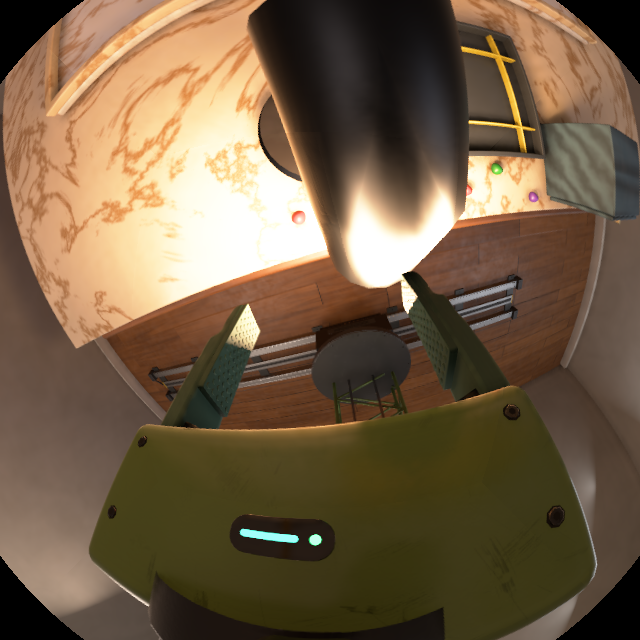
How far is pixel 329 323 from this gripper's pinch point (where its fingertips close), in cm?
113.3

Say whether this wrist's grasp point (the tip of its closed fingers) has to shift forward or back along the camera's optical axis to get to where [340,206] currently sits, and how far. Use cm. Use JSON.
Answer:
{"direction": "back", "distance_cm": 6.6}

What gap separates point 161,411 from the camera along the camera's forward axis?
1685 millimetres

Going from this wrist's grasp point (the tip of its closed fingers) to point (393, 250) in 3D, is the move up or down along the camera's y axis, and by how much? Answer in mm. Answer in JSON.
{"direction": "up", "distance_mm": 18}

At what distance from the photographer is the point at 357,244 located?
0.097 meters

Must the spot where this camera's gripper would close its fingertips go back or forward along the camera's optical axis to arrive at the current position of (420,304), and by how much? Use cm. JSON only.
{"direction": "back", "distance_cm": 4.4}

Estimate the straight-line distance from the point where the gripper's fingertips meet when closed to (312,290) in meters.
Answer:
1.037

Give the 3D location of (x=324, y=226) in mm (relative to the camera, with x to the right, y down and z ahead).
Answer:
(2, -42, 102)

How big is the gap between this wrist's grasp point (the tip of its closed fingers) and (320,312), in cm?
109.5

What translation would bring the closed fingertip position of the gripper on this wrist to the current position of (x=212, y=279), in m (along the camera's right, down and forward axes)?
(-0.173, -0.053, 0.202)

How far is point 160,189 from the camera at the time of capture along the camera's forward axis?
0.265 meters

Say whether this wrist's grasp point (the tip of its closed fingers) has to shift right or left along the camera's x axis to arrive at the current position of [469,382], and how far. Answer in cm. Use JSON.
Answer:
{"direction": "right", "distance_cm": 4.5}

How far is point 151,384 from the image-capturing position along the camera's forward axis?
1.544 meters

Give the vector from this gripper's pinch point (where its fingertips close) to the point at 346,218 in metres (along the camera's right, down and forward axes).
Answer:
(0.007, -0.027, -0.063)

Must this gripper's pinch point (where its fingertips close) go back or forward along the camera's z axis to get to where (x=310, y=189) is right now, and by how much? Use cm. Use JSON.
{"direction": "back", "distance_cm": 6.0}

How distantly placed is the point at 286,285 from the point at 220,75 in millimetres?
987

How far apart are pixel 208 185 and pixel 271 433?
0.340 meters

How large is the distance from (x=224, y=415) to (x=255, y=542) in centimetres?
7.8

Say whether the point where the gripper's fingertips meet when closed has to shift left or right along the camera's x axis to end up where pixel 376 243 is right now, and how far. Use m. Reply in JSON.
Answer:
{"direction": "right", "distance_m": 0.019}

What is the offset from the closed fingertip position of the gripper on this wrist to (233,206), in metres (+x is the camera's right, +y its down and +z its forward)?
(-0.123, -0.146, 0.146)
